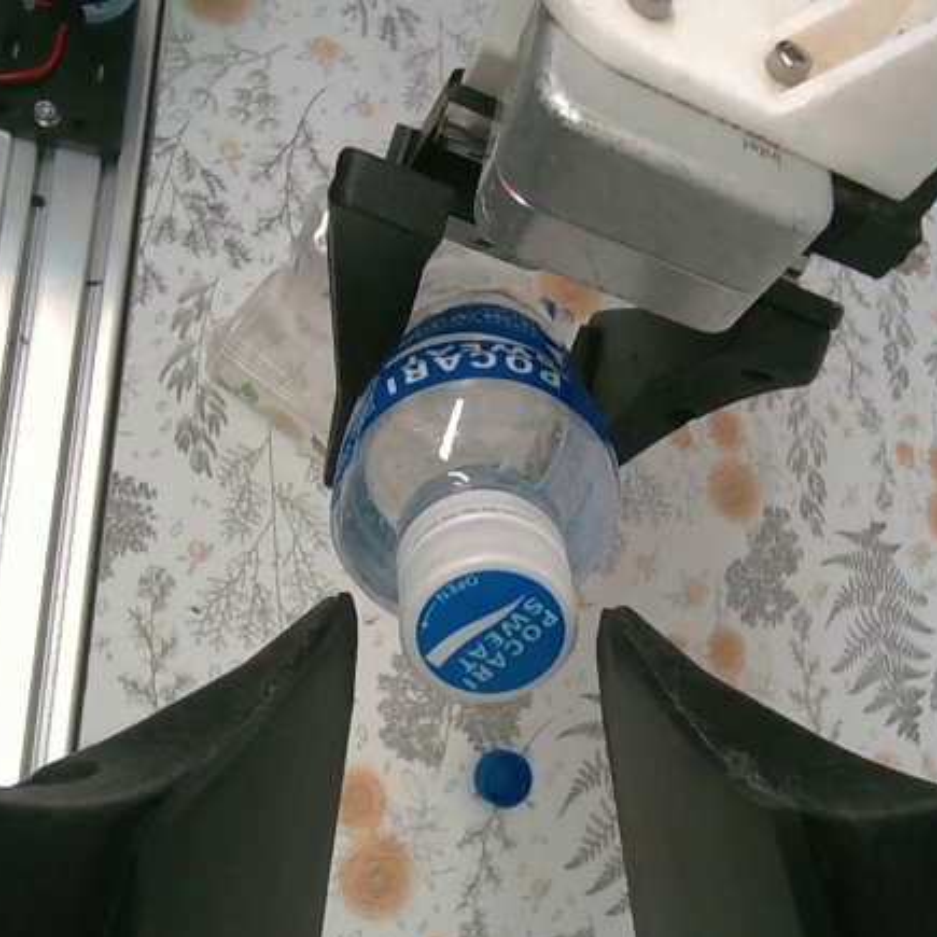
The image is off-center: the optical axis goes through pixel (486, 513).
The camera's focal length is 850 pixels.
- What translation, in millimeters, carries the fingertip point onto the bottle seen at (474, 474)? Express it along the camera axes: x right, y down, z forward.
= [0, -26, 8]
